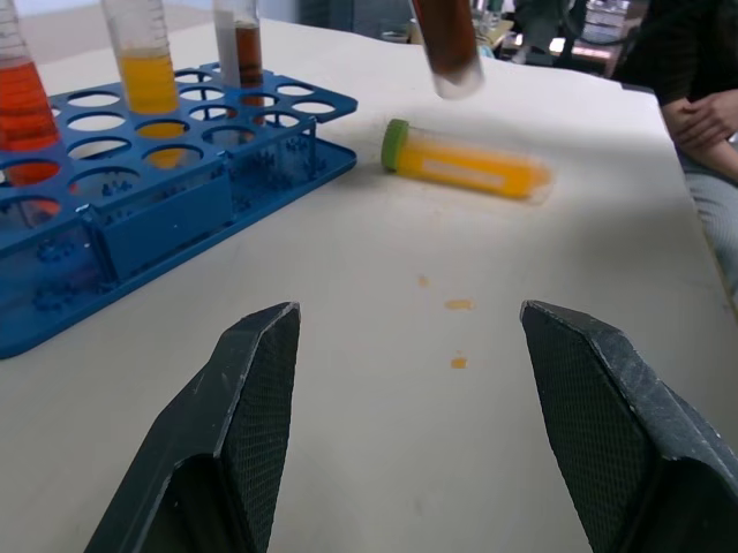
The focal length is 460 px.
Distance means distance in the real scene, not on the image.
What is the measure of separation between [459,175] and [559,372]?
24.1 cm

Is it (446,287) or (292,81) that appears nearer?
(446,287)

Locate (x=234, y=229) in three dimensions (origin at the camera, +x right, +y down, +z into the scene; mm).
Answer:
(-72, -26, 247)

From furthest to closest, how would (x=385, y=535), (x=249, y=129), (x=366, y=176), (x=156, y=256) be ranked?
(x=366, y=176)
(x=249, y=129)
(x=156, y=256)
(x=385, y=535)

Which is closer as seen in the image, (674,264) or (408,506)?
(408,506)

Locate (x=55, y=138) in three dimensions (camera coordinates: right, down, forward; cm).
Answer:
(-15.3, -6.8, 22.1)

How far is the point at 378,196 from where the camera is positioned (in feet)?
0.965

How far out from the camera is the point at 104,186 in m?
0.196

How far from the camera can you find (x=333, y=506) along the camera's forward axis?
0.135 m

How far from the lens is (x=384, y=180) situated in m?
0.312

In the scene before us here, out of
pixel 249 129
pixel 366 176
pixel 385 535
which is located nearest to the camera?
pixel 385 535

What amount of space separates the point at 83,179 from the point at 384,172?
0.611ft

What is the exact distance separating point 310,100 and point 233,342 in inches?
10.06

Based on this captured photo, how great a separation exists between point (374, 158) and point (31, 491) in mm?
274

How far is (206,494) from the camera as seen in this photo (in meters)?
0.060

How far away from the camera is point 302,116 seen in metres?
0.271

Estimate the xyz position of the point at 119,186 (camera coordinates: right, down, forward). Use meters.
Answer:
(-0.108, -0.040, 0.197)

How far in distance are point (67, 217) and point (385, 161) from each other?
0.199 meters

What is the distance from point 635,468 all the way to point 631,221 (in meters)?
0.273

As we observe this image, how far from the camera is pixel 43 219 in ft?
0.572

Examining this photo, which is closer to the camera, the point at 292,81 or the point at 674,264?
the point at 674,264

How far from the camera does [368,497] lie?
0.138m

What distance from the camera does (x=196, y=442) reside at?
5.9 cm
